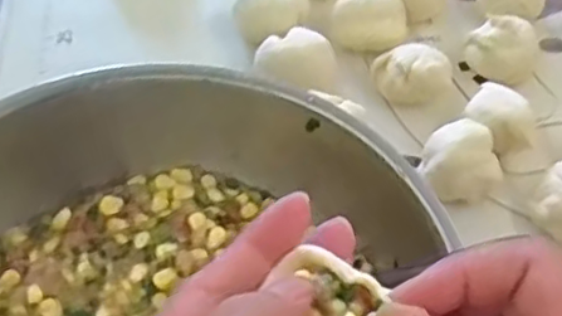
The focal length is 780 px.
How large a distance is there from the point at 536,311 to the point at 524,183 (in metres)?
0.25

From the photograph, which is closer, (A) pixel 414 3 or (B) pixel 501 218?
(B) pixel 501 218

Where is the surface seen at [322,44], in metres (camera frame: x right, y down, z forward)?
(0.026, -0.070, 0.478)

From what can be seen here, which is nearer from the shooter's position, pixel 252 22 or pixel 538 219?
pixel 538 219

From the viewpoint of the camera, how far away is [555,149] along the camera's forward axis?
47.8cm

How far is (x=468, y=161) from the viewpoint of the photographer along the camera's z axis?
43.4 cm

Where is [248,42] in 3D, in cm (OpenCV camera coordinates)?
(-2.1, -7.4, 50.1)

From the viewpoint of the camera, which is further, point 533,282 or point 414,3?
point 414,3

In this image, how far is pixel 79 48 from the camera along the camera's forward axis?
1.664ft

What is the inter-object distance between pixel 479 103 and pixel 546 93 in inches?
2.85

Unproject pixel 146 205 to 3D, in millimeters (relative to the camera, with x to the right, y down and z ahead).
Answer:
(-70, 25, 409)

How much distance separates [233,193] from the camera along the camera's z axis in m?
0.42

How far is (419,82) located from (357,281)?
25.7cm

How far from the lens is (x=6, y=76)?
0.50 meters

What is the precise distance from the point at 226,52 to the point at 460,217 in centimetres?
18.6

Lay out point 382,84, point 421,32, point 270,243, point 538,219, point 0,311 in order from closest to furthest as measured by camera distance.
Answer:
point 270,243 → point 0,311 → point 538,219 → point 382,84 → point 421,32

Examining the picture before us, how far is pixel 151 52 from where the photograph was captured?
0.51 metres

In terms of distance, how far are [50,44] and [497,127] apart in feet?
0.94

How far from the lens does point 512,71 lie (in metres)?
0.49

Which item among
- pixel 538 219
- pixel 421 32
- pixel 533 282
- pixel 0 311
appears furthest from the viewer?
pixel 421 32

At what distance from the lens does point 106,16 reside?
530 millimetres

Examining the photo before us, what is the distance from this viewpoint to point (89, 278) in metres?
0.38

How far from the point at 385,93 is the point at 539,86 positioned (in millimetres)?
106
